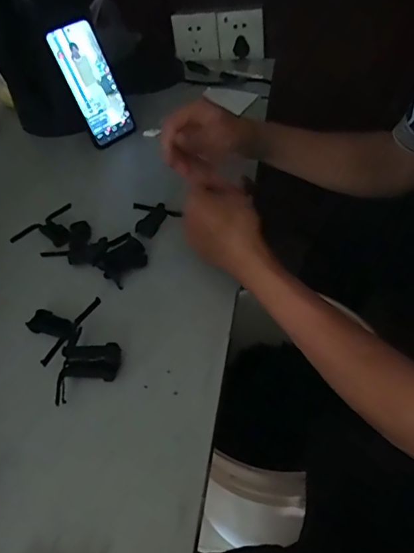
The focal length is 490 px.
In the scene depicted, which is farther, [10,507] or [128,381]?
[128,381]

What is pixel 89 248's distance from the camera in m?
0.536

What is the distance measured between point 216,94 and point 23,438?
0.651m

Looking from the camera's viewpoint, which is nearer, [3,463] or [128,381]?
[3,463]

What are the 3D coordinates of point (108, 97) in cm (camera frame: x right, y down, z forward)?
(-14.6, -26.6, 72.5)

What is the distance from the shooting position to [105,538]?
0.335 meters

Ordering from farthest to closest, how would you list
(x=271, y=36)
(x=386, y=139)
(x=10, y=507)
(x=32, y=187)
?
(x=271, y=36), (x=32, y=187), (x=386, y=139), (x=10, y=507)

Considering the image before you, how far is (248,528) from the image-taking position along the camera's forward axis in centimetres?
73.7

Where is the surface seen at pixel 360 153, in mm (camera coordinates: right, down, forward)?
(182, -145, 575)

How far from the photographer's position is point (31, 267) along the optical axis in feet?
1.788

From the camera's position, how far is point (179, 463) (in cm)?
37.0

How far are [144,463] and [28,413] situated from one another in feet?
0.356

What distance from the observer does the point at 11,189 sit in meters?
0.808

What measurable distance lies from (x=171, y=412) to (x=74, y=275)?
7.66 inches

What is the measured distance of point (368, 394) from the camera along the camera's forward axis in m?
0.379

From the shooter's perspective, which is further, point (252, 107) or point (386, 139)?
point (252, 107)

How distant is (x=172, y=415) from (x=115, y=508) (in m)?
0.080

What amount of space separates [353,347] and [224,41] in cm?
78.7

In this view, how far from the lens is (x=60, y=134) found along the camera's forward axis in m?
0.775

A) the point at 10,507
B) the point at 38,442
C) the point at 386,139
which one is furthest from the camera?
the point at 386,139

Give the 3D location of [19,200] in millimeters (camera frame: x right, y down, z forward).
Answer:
(-312, -127, 816)

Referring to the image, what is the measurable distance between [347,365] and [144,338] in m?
0.183

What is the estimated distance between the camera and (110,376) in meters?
0.422
